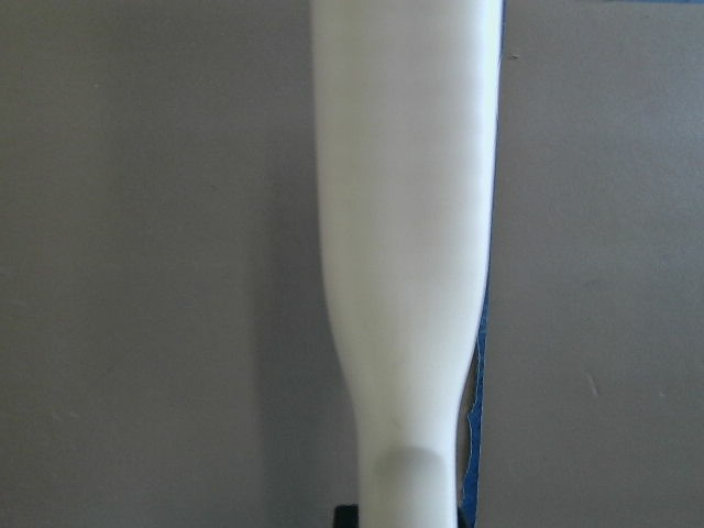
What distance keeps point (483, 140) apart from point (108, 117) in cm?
23.8

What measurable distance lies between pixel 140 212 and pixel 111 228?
0.020 meters

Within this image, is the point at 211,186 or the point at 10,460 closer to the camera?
the point at 211,186

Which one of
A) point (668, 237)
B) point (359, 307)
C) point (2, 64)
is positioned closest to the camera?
point (359, 307)

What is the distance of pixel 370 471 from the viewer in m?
0.143

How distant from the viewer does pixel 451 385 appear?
0.143m

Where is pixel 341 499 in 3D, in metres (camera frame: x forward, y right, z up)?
(0.335, -0.008, -0.156)

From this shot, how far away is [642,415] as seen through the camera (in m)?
0.333

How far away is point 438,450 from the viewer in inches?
5.59

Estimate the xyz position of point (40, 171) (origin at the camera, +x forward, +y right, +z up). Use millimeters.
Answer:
(297, -184, 54)

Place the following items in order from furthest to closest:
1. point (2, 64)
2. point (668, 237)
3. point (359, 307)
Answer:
point (668, 237)
point (2, 64)
point (359, 307)

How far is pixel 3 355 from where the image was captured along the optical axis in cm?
31.3

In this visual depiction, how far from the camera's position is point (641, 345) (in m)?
0.325

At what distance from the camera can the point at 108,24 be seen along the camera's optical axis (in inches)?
11.28

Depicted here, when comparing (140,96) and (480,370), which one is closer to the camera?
(140,96)

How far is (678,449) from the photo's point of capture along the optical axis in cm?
33.7

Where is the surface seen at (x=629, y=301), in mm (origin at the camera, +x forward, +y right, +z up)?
(321, 174, -25)

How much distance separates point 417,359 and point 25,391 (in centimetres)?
29.1

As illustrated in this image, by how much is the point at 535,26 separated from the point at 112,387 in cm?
33.5

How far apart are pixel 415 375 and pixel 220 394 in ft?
0.707

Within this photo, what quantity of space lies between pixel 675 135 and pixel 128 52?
0.326 metres

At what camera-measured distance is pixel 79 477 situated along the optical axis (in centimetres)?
32.6
